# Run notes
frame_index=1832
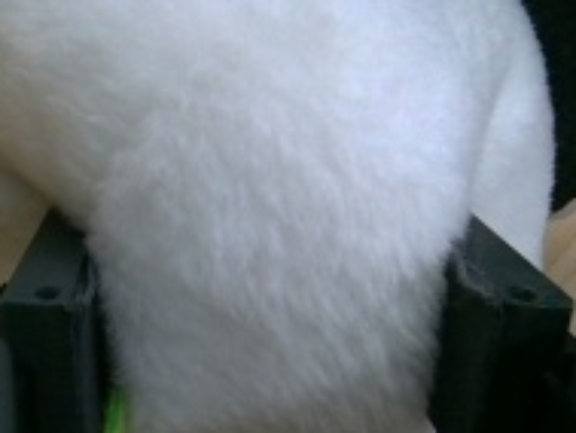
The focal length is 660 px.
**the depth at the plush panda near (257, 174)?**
It's roughly 73 mm from the lens.

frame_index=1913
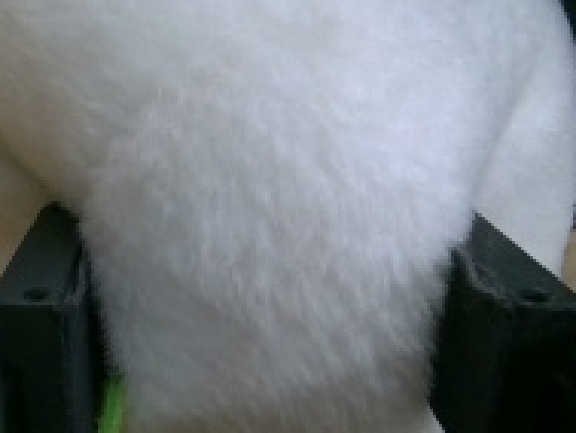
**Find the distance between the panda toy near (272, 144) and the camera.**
I'd say 76 mm.

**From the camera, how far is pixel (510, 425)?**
Looks like 75 mm.

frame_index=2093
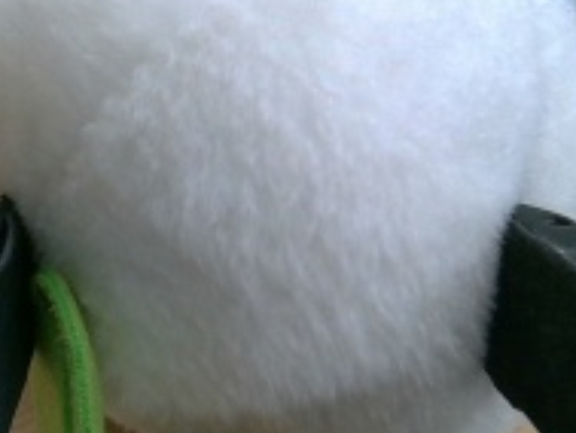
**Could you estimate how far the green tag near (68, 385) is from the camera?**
Maybe 86 mm.

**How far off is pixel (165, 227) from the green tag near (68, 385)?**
They're about 26 mm apart.

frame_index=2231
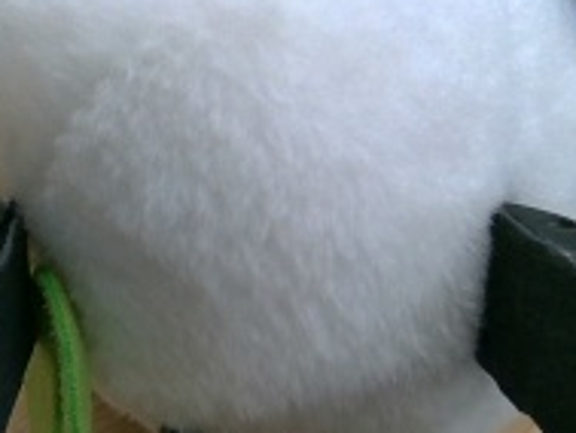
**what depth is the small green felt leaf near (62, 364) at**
Estimated at 91 mm.

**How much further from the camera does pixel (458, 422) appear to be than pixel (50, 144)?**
Pixel (458, 422) is 21 mm farther back.

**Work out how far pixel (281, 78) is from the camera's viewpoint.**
About 93 mm.

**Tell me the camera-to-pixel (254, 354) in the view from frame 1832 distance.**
76 mm, roughly.

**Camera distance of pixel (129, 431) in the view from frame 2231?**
That's 148 mm.

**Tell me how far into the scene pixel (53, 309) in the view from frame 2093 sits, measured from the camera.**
I'd estimate 88 mm.

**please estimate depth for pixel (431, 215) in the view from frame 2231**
Roughly 103 mm from the viewpoint.

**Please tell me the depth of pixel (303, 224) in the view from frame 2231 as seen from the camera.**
About 95 mm from the camera.

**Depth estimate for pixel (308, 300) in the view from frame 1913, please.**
Around 76 mm.

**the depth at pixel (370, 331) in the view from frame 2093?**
Its depth is about 89 mm.

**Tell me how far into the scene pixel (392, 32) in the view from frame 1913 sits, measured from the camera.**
It's 90 mm away.

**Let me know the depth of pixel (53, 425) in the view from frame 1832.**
72 mm from the camera.

